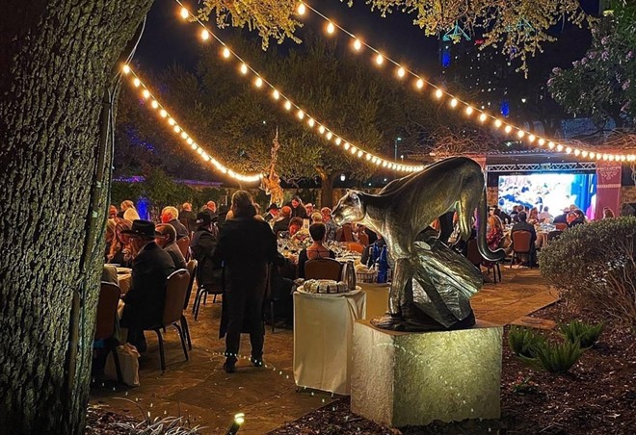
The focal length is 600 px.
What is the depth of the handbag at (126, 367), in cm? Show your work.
Edge pixels: (127, 343), (128, 386)
True size ≈ 32.8 cm
Size in the image = sqrt((128 - 127)^2 + (386 - 343)^2) = 43 px
Depth = focal length * true size / size in the image = 600 * 32.8 / 43 = 457.7 cm
